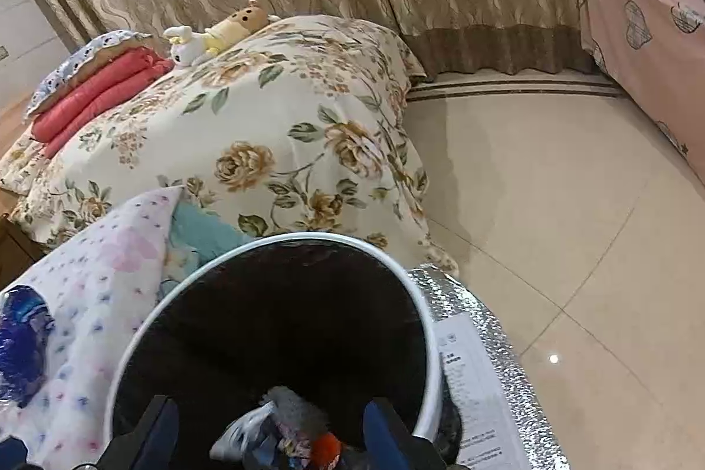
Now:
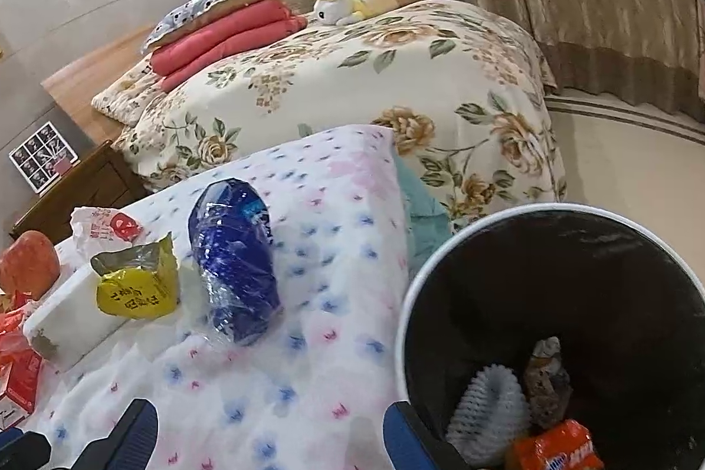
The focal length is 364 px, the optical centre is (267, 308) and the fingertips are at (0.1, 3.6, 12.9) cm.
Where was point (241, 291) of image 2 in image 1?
[6, 375]
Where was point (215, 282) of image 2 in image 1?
out of view
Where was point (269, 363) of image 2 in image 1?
[36, 417]
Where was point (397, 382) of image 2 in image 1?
[104, 425]
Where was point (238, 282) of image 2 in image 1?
[5, 369]
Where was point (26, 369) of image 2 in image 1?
out of view
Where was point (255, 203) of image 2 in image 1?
[31, 301]
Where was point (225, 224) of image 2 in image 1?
[3, 327]
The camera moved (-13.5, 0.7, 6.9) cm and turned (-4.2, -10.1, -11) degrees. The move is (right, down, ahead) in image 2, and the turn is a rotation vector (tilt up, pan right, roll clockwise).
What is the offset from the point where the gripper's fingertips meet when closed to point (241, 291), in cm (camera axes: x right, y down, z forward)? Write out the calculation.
Match in image 1: (6, 375)
Lens distortion: too large to triangulate
Depth ≈ 16.5 cm
Right of the camera = (x - centre x) × depth / focal length = (241 - 267) × 16.5 / 364 = -1.2 cm
Down from the camera = (y - centre y) × depth / focal length = (291 - 308) × 16.5 / 364 = -0.8 cm
Offset = (right, down, depth) - fingertips = (-1.2, -0.8, 16.5) - (0.1, 3.6, 12.9) = (-1.3, -4.4, 3.6) cm
Would the fingertips close on that exact spot? no
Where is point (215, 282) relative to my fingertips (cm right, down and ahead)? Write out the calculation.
Match in image 1: out of view, so can't triangulate
Depth ≈ 17.0 cm
Right of the camera = (x - centre x) × depth / focal length = (215 - 267) × 17.0 / 364 = -2.4 cm
Down from the camera = (y - centre y) × depth / focal length = (282 - 308) × 17.0 / 364 = -1.2 cm
Offset = (right, down, depth) - fingertips = (-2.4, -1.2, 17.0) - (0.1, 3.6, 12.9) = (-2.5, -4.8, 4.1) cm
Would the fingertips close on that exact spot? no
